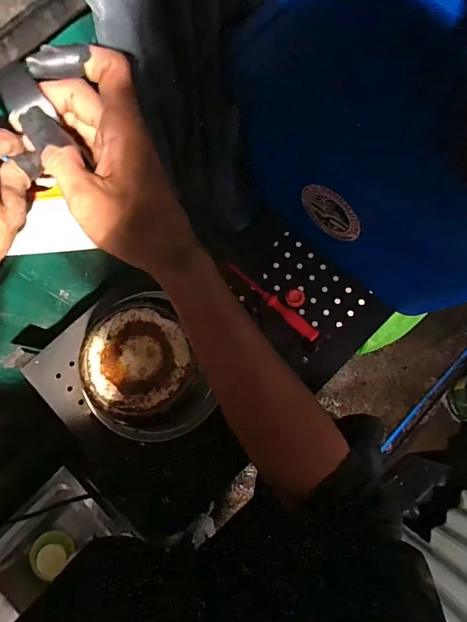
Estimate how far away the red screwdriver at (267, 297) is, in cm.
54.2
